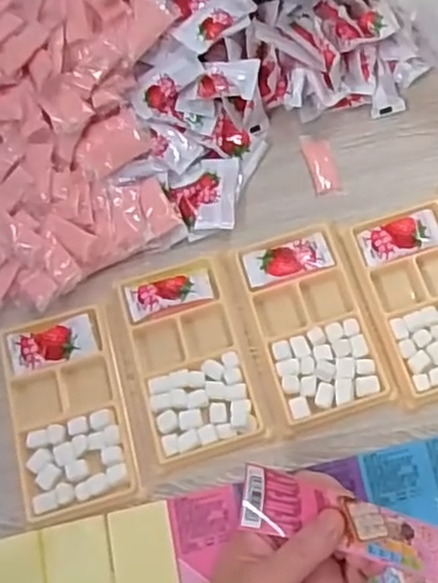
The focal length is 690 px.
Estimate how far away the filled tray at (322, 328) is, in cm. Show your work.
Edge pixels: (276, 236), (340, 418)
Actual span ≈ 12.8 cm
Apparent span = sqrt((340 - 276)^2 + (418 - 236)^2) = 193 px
Distance = focal length * actual span / apparent span = 690 * 12.8 / 193 = 45.8 cm
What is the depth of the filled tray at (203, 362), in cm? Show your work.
Edge pixels: (164, 268), (219, 454)
Actual span ≈ 12.7 cm
Apparent span = sqrt((219 - 164)^2 + (454 - 268)^2) = 194 px
Distance = focal length * actual span / apparent span = 690 * 12.7 / 194 = 45.2 cm
